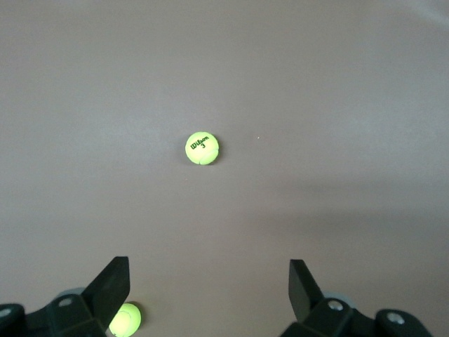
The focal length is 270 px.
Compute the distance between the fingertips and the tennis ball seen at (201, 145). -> Around 0.396 m.
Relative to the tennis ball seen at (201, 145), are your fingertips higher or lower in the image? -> Lower.
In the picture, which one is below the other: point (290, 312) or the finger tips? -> Point (290, 312).
